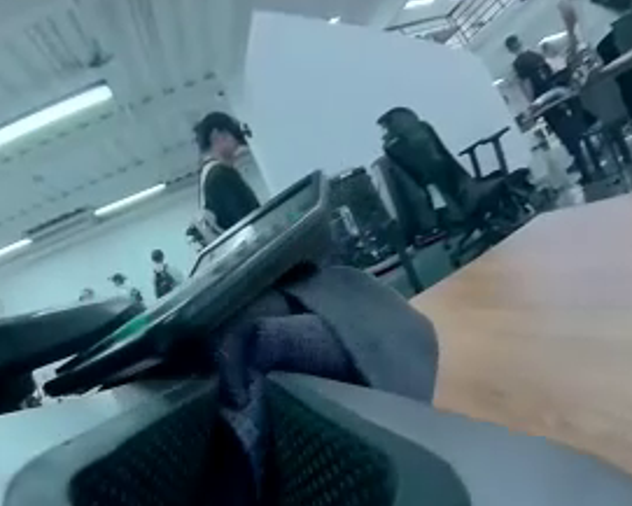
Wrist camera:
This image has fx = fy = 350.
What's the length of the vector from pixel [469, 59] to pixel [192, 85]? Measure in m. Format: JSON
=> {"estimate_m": 4.06}
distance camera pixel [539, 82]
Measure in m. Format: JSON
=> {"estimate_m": 2.76}
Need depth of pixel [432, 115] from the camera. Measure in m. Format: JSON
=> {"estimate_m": 4.09}
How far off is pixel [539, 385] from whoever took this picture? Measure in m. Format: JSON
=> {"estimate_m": 0.33}
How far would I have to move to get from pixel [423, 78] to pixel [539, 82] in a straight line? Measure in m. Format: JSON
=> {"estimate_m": 1.74}
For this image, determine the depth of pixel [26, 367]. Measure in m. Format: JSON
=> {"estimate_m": 0.13}
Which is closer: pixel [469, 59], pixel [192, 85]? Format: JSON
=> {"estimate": "pixel [192, 85]"}
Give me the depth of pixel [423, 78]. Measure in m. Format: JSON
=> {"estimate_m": 4.20}
